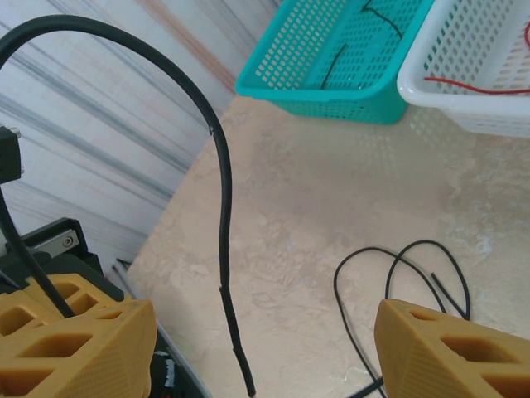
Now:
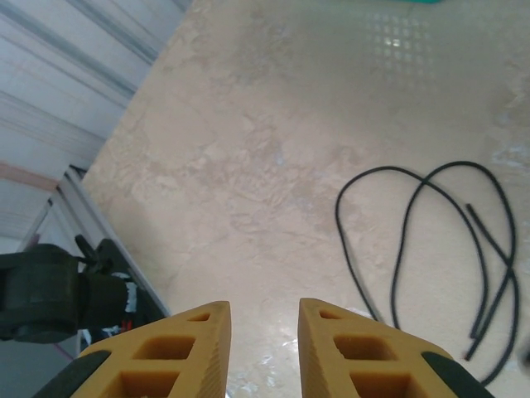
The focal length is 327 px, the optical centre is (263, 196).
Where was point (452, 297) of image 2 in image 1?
hidden
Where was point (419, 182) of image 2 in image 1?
[394, 258]
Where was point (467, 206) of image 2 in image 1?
[431, 275]
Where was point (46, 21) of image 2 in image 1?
[109, 150]
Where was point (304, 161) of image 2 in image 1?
[307, 246]
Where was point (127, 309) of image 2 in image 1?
[166, 384]
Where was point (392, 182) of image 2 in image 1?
[375, 260]
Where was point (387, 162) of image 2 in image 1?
[370, 243]
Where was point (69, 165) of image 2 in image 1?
[117, 259]
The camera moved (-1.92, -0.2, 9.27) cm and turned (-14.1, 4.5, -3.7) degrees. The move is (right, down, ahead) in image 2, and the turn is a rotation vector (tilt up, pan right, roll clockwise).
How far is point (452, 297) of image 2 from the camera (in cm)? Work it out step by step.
In image 1: hidden, so can't triangulate
Depth by eye ~ 23.7 cm
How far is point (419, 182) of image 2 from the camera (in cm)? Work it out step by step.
In image 1: (394, 258)
Lens distortion: small
Corrected for the turn = (394, 258) rotated by (14.1, -4.5, 3.7) degrees = (361, 183)
Parallax in x = 361 - 419 = -58 px
Pixels from centre = 361 - 263 = 98 px
Depth = (focal length * move right - pixels from centre * move ahead) / parallax = (327 * (-1.92) - 98 * 9.27) / (-58) = (-627.84 - 908.46) / (-58) = -1536.3 / (-58) = 26.5 cm
